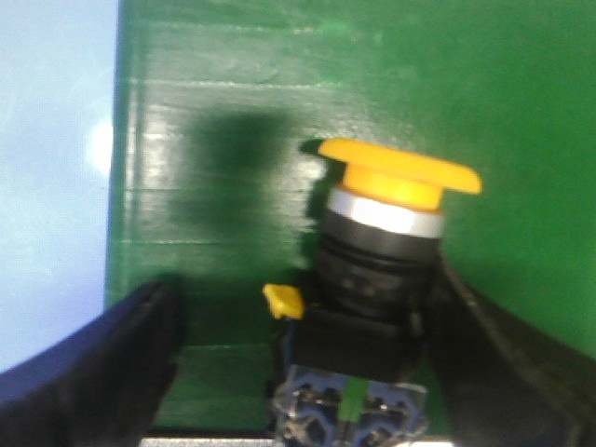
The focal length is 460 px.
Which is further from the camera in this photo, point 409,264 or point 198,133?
point 198,133

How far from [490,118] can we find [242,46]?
7.3cm

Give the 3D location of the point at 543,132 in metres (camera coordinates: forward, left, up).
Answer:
(0.134, -0.071, 0.020)

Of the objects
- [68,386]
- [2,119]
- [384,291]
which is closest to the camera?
[68,386]

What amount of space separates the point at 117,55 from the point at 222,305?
7.7cm

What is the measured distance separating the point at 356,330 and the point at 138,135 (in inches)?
3.02

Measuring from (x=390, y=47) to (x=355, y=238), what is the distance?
59 mm

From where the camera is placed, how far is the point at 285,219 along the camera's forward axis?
0.426 feet

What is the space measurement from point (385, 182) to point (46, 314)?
0.149 metres

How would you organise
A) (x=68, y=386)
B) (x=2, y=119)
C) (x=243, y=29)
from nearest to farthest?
(x=68, y=386) → (x=243, y=29) → (x=2, y=119)

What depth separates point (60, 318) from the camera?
0.591ft

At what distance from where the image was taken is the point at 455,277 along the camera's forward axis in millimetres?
105

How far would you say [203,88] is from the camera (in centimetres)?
12.4

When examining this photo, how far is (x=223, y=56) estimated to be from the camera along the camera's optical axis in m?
0.123

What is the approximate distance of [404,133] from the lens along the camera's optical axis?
0.130m

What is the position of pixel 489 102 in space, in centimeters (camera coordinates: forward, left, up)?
(13.1, -5.4, 2.9)

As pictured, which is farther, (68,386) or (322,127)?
(322,127)

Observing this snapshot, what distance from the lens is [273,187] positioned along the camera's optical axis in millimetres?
128

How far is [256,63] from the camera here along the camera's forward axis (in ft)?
0.408

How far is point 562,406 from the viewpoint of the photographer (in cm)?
6.6

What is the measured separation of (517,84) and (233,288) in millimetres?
100

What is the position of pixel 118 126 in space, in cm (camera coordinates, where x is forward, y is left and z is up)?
(12.5, 4.9, 2.1)
